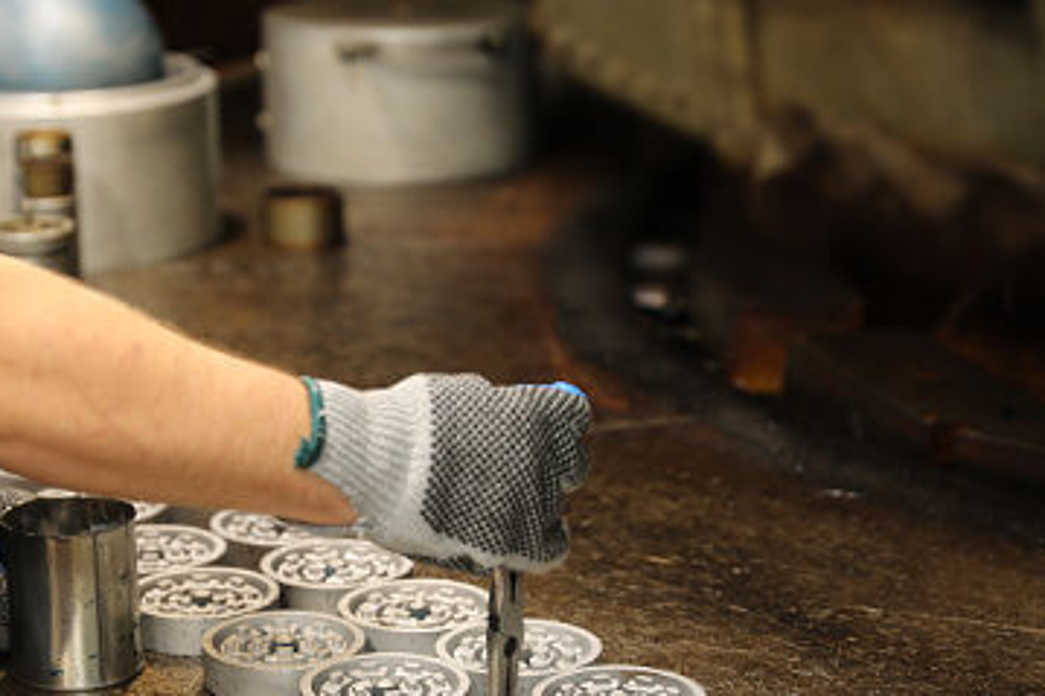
> Along whichever side is longest, how long is the metal canister at (71, 592)?
A: 0.8 feet
B: 0.4 feet
B
> What depth would a depth sensor at the camera report for the metal tool?
A: 5.7 feet
B: 27.5 feet
C: 60.3 feet
D: 12.6 feet
A
> Before the grasp: does the gray work glove at (458, 467) fit within a 0.5 feet grip aperture?
A: No
B: Yes
B
> How about the metal canister at (71, 592), does it exceed 0.5 feet across?
A: No
B: Yes
A
